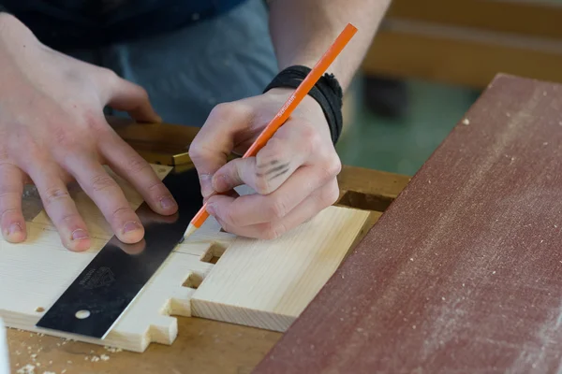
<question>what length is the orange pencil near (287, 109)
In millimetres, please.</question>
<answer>Somewhere around 169 millimetres.</answer>
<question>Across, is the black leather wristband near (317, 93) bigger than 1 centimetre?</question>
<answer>yes</answer>
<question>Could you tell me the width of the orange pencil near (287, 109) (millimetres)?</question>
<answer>Just about 7 millimetres.</answer>
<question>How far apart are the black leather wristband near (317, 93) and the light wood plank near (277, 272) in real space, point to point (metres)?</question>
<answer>Estimated: 0.160 metres.</answer>
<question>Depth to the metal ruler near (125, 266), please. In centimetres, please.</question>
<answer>About 71.6 centimetres from the camera.</answer>
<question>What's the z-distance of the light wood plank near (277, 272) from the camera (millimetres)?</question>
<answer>It's about 706 millimetres away.</answer>
